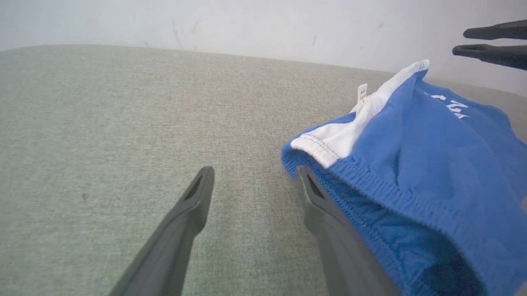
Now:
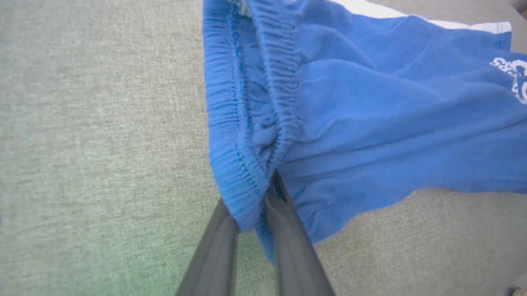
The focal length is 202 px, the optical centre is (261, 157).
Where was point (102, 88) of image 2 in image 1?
[294, 287]
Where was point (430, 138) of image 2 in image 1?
out of view
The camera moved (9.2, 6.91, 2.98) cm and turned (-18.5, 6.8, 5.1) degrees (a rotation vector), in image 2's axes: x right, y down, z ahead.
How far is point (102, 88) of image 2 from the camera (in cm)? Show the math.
In image 1: (294, 287)
Lens distortion: small
Without the rotation = (294, 287) rotated by (18.5, -6.8, -5.1) degrees = (274, 205)
Disparity in x = 274 − 102 = 172 px
Pixels from centre = 274 − 261 = 13 px
Depth = (focal length × move right − pixels from centre × move ahead) ÷ disparity = (202 × 9.2 − 13 × 2.98) ÷ 172 = (1858.4 − 38.74) ÷ 172 = 1819.66 ÷ 172 = 10.6 cm
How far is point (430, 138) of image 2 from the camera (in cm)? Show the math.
In image 1: out of view, so can't triangulate
Estimated depth ≈ 14.0 cm
